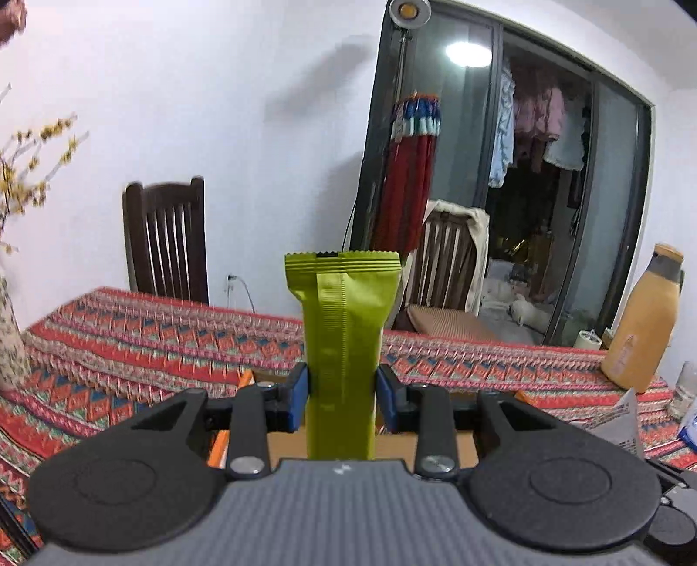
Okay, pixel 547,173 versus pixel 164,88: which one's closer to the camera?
pixel 164,88
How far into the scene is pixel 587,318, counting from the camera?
2179 mm
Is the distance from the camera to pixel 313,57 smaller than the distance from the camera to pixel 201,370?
no
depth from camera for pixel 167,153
794 mm
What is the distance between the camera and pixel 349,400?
134 mm
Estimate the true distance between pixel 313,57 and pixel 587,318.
2791 mm
